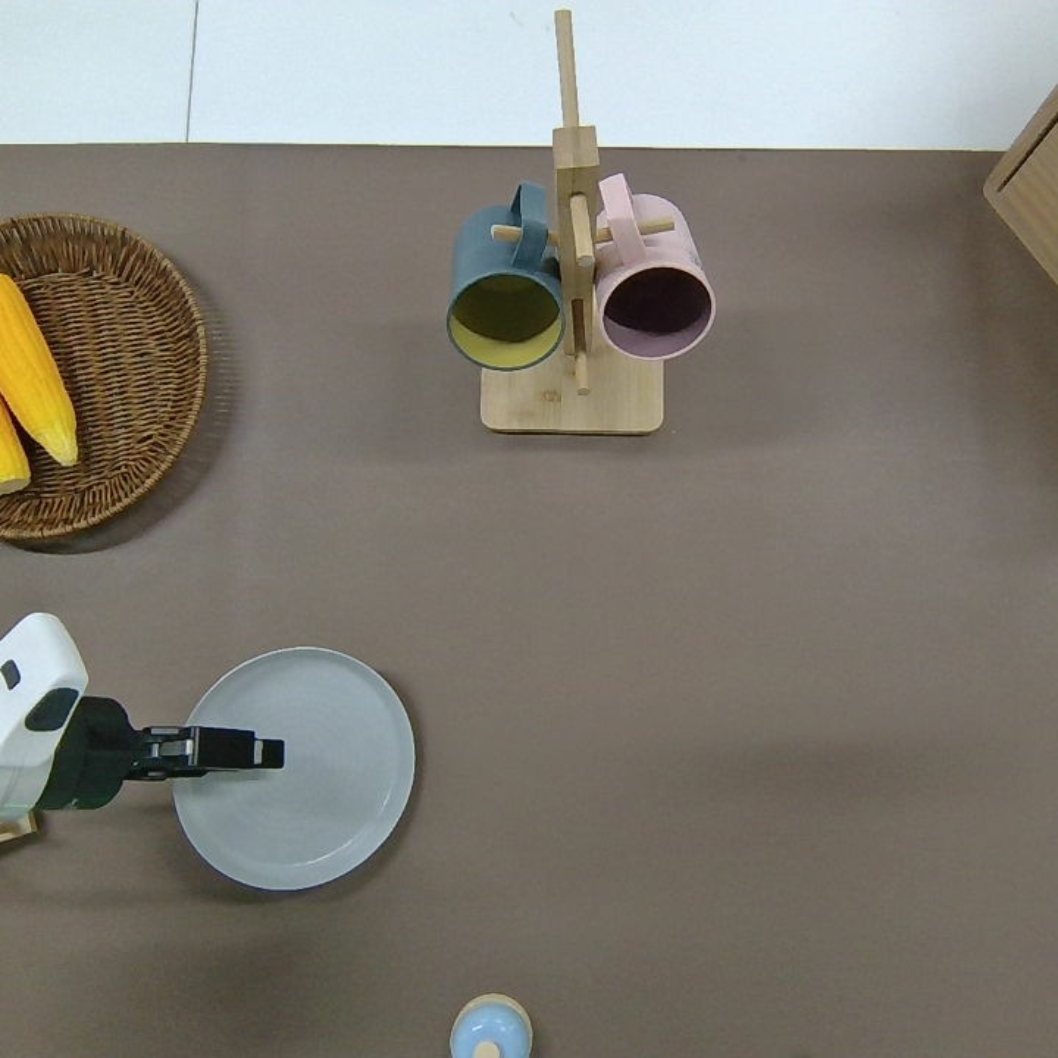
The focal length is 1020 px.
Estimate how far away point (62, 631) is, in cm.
63.0
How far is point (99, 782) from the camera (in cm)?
65.7
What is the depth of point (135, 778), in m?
0.718
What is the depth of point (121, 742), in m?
0.668
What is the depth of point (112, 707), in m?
0.681
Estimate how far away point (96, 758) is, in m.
0.652
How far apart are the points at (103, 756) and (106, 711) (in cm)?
3.1
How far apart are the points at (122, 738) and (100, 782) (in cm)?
3.0
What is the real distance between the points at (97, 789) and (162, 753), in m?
0.044
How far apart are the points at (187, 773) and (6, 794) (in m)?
0.124
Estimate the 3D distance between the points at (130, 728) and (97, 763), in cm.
3.1
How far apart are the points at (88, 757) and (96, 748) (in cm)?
0.7
